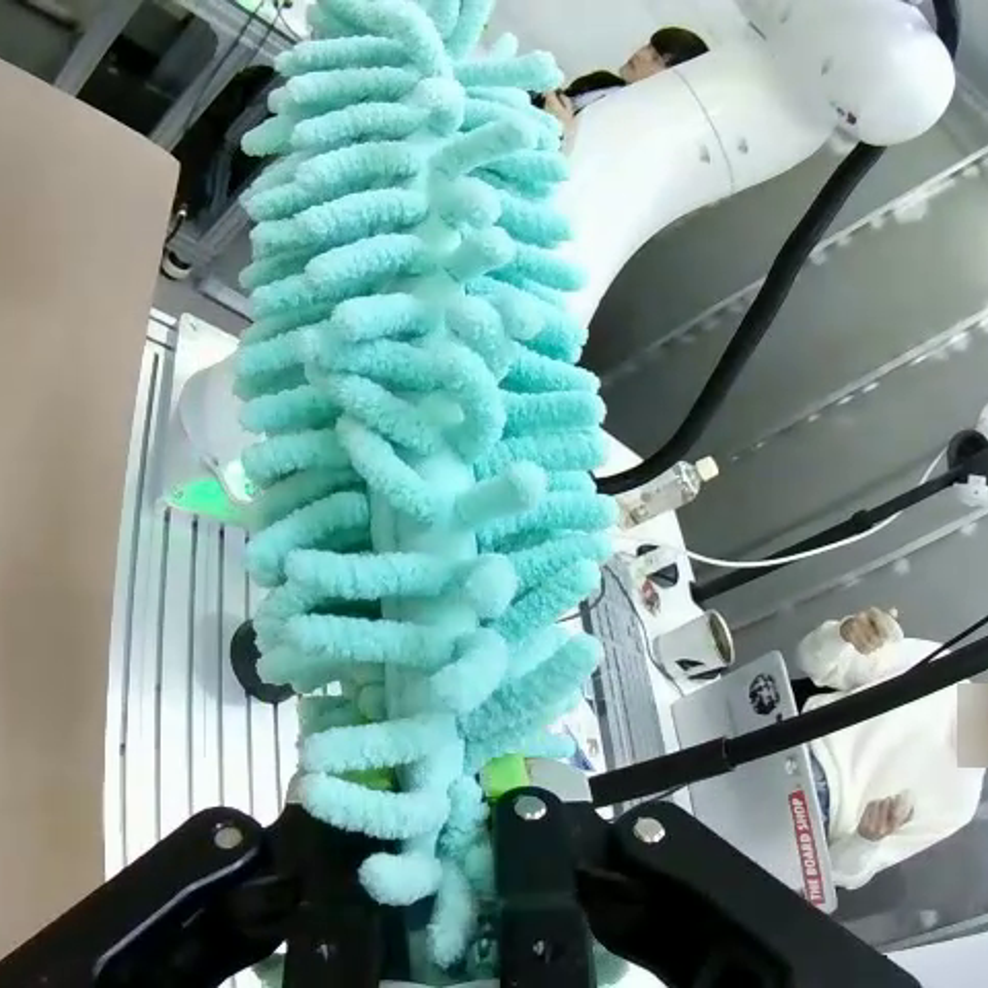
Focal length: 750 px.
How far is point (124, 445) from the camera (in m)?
0.484
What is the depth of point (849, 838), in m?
1.239
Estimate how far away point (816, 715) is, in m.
0.373
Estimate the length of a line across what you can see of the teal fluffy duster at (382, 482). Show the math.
Actual size ≈ 5.9 cm
Endpoints: (261, 491), (589, 469)
Size in the image = sqrt((589 - 261)^2 + (491 - 469)^2) = 329 px
